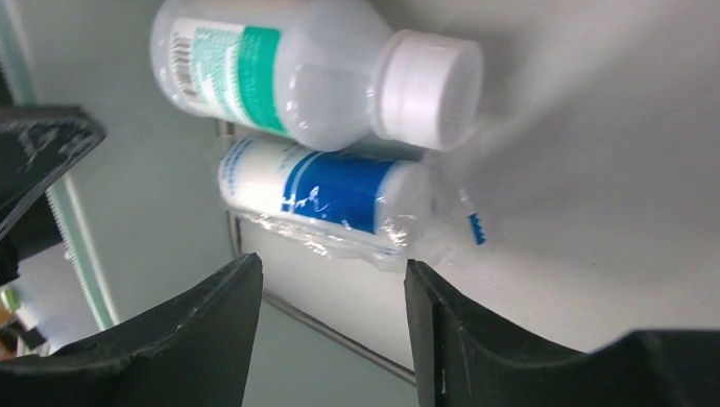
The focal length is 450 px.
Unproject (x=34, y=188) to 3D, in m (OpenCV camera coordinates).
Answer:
(-0.104, -0.005, 0.139)

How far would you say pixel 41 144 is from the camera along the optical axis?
133mm

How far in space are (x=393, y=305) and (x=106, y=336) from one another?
0.132 metres

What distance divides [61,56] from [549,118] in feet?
0.488

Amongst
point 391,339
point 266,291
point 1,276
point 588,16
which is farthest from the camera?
point 1,276

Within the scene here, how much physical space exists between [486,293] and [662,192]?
67 millimetres

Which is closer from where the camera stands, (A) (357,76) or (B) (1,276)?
(A) (357,76)

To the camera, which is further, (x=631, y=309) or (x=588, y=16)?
(x=631, y=309)

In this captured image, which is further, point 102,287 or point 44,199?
point 44,199

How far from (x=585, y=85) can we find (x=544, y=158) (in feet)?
0.077

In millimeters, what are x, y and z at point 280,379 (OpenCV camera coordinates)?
(-37, 80, 202)

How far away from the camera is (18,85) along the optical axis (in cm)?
13.4

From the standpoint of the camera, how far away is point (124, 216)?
6.97 inches

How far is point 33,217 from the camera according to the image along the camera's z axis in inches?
11.47

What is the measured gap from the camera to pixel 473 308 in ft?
0.320

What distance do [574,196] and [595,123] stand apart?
0.074ft

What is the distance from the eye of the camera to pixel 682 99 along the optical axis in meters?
0.109

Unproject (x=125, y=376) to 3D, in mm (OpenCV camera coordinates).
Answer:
(-32, 24, 60)

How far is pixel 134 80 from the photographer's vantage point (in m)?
0.160

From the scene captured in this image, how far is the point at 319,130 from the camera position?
0.412 ft

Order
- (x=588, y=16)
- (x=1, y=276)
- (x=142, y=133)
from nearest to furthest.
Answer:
(x=588, y=16) → (x=142, y=133) → (x=1, y=276)

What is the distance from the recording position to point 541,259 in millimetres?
148

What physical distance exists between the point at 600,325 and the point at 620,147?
0.198ft
